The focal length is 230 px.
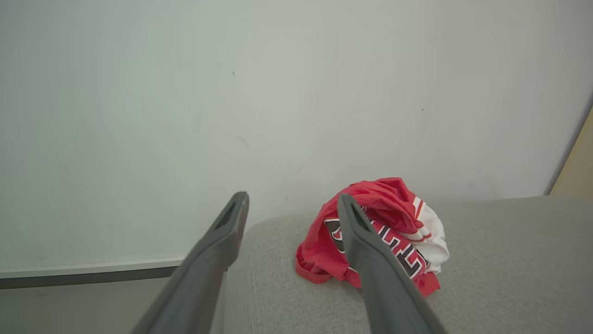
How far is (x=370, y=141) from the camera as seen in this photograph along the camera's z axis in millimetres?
695

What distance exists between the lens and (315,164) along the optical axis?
0.676m

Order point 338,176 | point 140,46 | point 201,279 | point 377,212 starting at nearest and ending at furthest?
point 201,279 < point 377,212 < point 140,46 < point 338,176

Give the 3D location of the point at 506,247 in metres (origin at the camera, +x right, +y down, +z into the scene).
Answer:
(0.340, 0.129, 0.342)

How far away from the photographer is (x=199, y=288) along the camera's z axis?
6.1cm

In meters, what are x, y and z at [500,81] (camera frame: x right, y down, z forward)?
(0.667, -0.279, 0.731)

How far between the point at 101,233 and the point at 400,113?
91.5 cm

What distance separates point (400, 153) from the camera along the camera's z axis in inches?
28.99

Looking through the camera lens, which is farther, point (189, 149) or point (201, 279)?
point (189, 149)

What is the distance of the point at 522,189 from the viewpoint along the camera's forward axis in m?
0.961

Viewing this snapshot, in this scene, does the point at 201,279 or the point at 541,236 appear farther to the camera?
the point at 541,236

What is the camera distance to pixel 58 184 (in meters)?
0.517

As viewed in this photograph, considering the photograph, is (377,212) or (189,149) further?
(189,149)

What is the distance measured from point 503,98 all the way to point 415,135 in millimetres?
354

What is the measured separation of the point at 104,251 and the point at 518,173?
1526 mm

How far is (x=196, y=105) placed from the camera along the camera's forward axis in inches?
21.51

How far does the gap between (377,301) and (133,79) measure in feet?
2.041

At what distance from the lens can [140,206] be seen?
0.586 metres

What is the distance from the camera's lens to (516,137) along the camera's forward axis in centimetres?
83.7

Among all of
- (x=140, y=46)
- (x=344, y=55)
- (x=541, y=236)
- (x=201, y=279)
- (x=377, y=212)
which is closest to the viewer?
(x=201, y=279)

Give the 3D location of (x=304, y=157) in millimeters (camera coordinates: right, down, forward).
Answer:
(22, -28, 661)

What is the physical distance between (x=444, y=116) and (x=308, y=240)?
690mm

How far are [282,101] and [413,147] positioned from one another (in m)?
0.452
